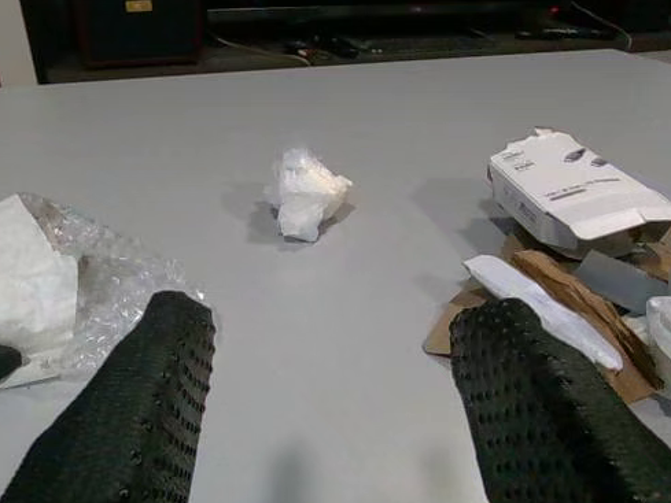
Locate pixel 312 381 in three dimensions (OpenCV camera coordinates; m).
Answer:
(-0.010, 0.058, 0.247)

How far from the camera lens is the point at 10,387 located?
0.758 ft

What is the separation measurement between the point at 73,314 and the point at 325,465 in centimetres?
12.9

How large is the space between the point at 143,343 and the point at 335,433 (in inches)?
6.29

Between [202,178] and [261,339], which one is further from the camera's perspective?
[202,178]

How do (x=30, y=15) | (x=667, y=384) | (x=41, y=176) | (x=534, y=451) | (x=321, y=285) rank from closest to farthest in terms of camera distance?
(x=534, y=451) < (x=667, y=384) < (x=321, y=285) < (x=41, y=176) < (x=30, y=15)

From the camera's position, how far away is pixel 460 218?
1.303 feet

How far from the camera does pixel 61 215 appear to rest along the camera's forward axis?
10.48 inches

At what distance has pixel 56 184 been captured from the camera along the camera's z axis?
16.06 inches

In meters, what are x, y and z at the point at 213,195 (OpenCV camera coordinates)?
(-0.089, -0.041, 0.405)

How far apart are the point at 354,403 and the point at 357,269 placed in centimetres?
10.8

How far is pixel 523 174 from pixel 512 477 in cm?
30.3

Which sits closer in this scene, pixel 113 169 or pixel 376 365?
pixel 376 365

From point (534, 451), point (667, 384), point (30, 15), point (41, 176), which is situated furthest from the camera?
point (30, 15)

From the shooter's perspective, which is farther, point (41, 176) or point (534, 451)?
point (41, 176)

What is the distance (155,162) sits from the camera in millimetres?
452

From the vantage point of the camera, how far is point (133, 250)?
28.9 cm

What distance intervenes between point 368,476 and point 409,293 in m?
0.12

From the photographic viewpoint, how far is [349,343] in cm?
27.2

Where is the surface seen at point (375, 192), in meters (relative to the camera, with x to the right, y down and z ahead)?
(0.029, -0.044, 0.425)

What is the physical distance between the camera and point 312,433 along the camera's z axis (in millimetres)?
222

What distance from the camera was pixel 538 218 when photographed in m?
0.33

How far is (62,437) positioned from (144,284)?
225mm
